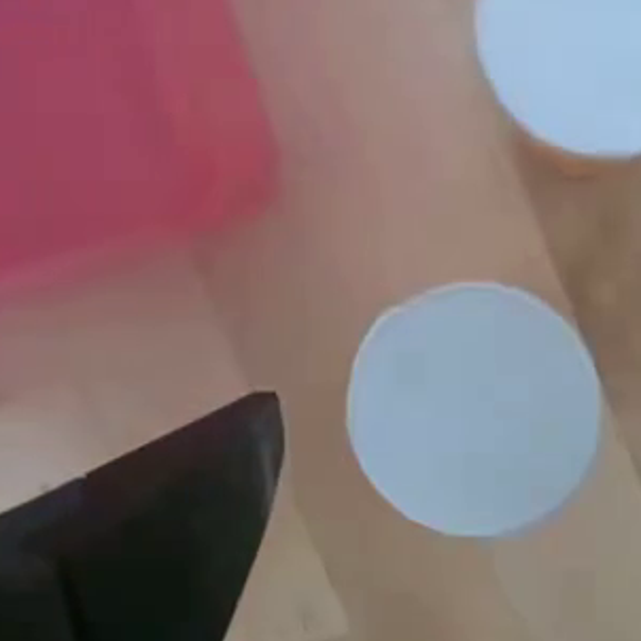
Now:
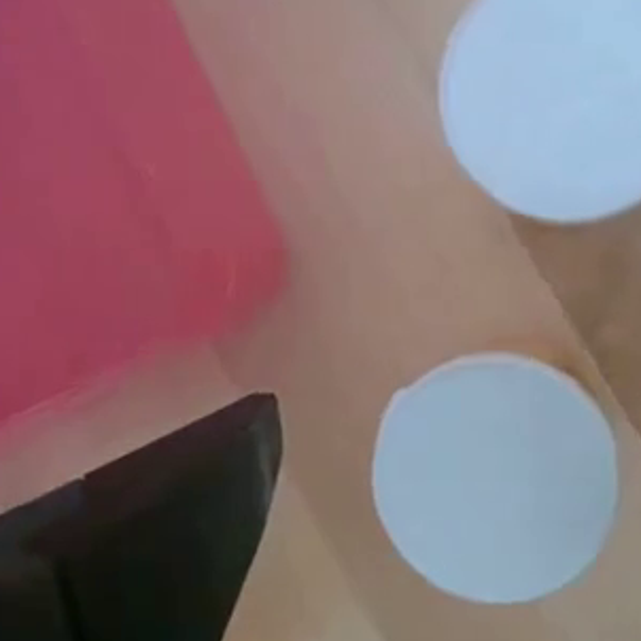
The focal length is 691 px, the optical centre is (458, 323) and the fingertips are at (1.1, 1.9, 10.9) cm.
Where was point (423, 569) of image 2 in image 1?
[390, 489]
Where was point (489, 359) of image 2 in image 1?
[489, 287]
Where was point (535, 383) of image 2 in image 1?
[534, 316]
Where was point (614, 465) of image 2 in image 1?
[598, 421]
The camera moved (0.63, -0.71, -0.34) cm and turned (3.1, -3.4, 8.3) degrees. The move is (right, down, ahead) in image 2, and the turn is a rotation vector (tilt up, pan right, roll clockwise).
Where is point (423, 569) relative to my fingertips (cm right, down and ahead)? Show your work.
Match in image 1: (390, 489)
Lens distortion: small
Corrected for the turn = (390, 489) rotated by (-3.1, 3.4, -8.3) degrees = (458, 534)
Shift in x = 458 - 423 = 35 px
Pixels from centre = 458 - 458 = 0 px
Depth = (focal length * move right - pixels from centre * move ahead) / shift = (691 * 0.63 - 0 * (-0.34)) / 35 = (435.33 - 0) / 35 = 435.33 / 35 = 12.4 cm
Right of the camera = (x - centre x) * depth / focal length = (423 - 458) * 12.4 / 691 = -0.6 cm
Down from the camera = (y - centre y) * depth / focal length = (569 - 323) * 12.4 / 691 = 4.4 cm
Offset = (right, down, depth) - fingertips = (-0.6, 4.4, 12.4) - (1.1, 1.9, 10.9) = (-1.7, 2.5, 1.5) cm
Would the fingertips close on that exact spot? no
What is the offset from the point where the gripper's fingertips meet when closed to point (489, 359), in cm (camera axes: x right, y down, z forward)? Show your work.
Match in image 1: (489, 287)
Lens distortion: small
Corrected for the turn = (489, 287) rotated by (-3.1, 3.4, -8.3) degrees = (527, 317)
Shift in y = 317 - 359 = -42 px
Pixels from centre = 317 - 323 = -6 px
Depth = (focal length * move down - pixels from centre * move ahead) / shift = (691 * (-0.71) - (-6) * (-0.34)) / (-42) = (-490.61 - 2.04) / (-42) = -492.65 / (-42) = 11.7 cm
Right of the camera = (x - centre x) * depth / focal length = (489 - 458) * 11.7 / 691 = 0.5 cm
Down from the camera = (y - centre y) * depth / focal length = (359 - 323) * 11.7 / 691 = 0.6 cm
Offset = (right, down, depth) - fingertips = (0.5, 0.6, 11.7) - (1.1, 1.9, 10.9) = (-0.6, -1.3, 0.8) cm
Would the fingertips close on that exact spot? maybe
